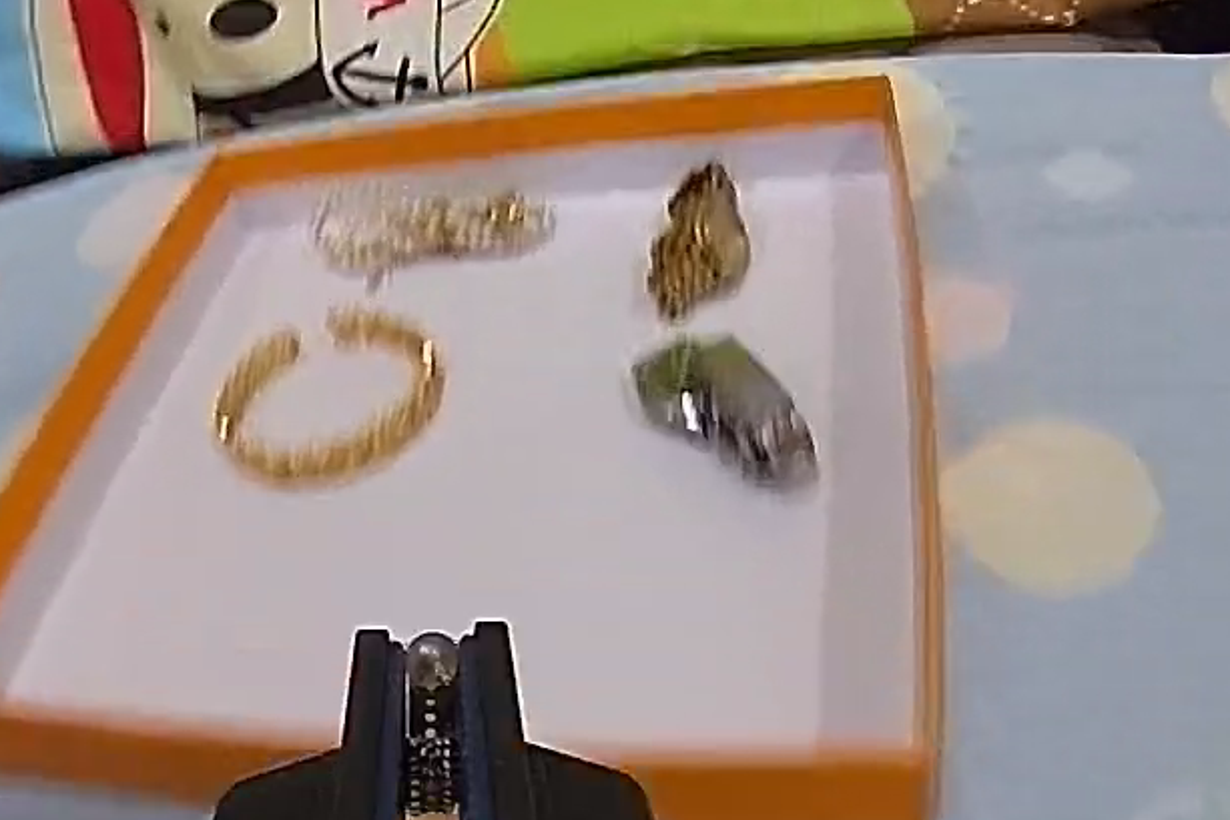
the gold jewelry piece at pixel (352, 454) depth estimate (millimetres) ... 307
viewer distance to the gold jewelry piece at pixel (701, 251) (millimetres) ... 313
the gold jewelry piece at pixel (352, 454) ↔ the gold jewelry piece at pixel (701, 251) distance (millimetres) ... 103
